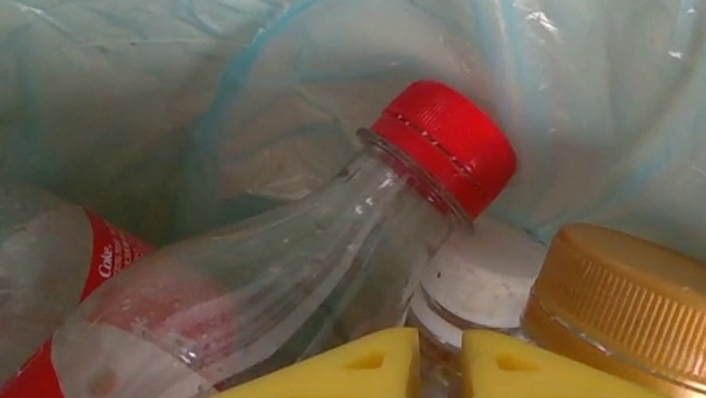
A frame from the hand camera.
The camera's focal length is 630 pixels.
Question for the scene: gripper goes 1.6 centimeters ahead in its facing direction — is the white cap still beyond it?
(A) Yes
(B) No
A
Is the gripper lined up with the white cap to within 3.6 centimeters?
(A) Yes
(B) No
A
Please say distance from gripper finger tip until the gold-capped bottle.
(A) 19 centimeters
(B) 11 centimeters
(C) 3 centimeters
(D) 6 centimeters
C
